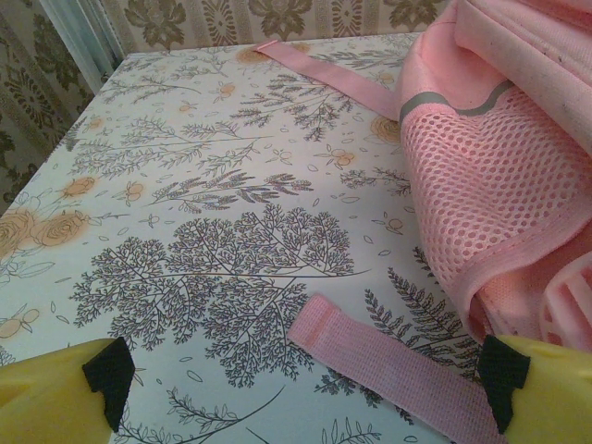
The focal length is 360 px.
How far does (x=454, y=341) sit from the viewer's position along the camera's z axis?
0.161 m

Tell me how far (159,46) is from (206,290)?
0.353 meters

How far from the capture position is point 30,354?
7.03 inches

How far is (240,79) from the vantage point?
1.096 feet

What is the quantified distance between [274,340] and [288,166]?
0.402ft

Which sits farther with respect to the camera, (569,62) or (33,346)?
(33,346)

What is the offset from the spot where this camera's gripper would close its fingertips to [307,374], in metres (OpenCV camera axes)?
(0.002, 0.033, 0.065)

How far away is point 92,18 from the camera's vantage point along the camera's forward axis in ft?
1.273

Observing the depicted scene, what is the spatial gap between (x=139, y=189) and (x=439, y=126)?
19.8 centimetres

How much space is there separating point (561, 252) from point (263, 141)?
20.8cm

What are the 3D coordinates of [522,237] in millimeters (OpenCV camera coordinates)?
(70, 5, 112)

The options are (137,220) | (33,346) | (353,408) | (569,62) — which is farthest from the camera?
(137,220)

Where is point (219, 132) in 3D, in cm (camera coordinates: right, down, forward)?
(-6.2, -7.1, 28.3)

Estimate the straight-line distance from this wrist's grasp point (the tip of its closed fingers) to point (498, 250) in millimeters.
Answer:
71

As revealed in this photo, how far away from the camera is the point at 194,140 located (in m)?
0.280

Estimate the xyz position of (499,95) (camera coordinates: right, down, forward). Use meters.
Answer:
(0.084, -0.053, 0.149)

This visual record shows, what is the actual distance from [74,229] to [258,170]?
12.6cm

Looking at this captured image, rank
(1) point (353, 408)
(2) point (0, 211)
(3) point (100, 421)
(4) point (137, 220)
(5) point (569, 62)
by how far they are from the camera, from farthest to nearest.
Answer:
(2) point (0, 211) > (4) point (137, 220) > (1) point (353, 408) > (5) point (569, 62) > (3) point (100, 421)

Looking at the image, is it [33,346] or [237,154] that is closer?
[33,346]

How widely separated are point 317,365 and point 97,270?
139 millimetres

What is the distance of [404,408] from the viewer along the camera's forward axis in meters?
0.146

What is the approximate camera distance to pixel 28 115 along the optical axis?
337 mm

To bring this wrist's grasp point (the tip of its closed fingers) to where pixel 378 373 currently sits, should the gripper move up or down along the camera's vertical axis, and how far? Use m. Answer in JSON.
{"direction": "down", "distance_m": 0.031}

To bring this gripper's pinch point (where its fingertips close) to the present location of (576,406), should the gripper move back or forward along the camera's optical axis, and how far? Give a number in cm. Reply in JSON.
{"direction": "back", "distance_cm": 3.1}

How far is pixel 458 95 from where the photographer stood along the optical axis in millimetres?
161

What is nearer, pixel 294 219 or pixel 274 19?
pixel 294 219

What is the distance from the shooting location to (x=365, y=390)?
0.499 ft
